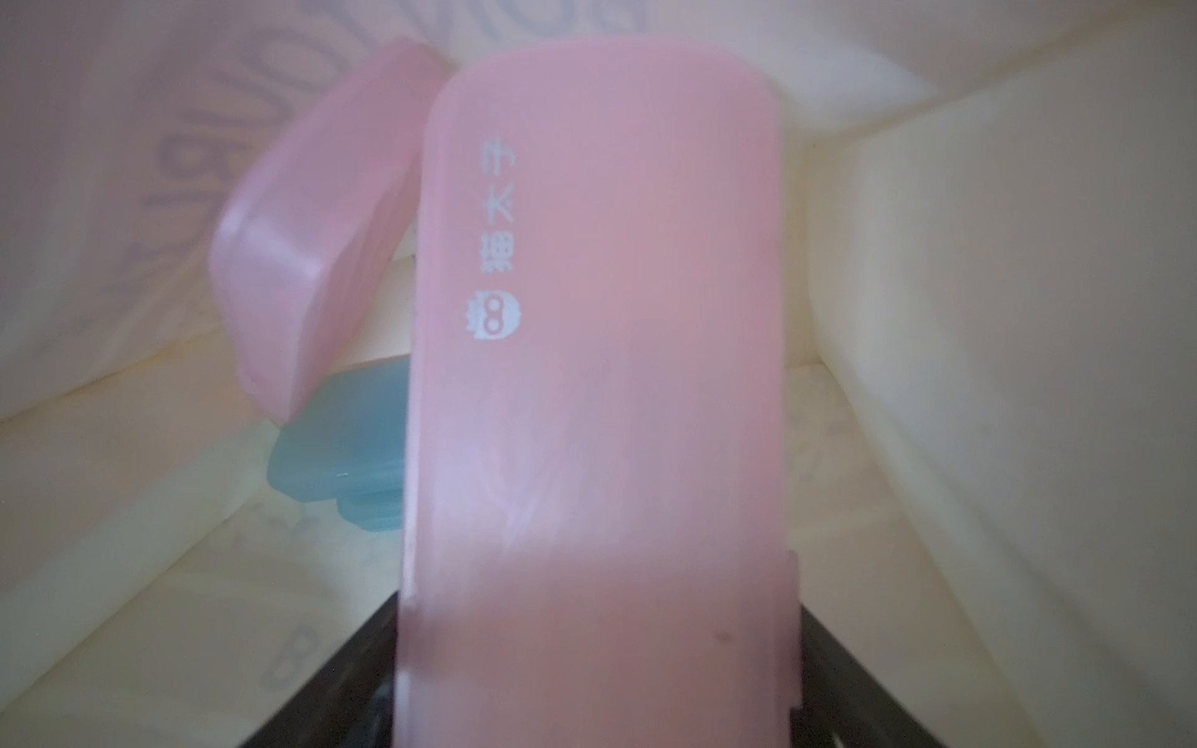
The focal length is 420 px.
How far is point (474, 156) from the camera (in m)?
0.079
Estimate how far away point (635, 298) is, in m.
0.076
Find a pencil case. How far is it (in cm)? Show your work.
Location: (595, 388)
Edges: (409, 393), (785, 393)
Apparent size = 785 - 409 = 376 px
Physical size: about 7.0 cm
Depth = focal length * physical size / apparent size = 420 * 7.0 / 376 = 7.8 cm
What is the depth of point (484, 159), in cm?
7.9
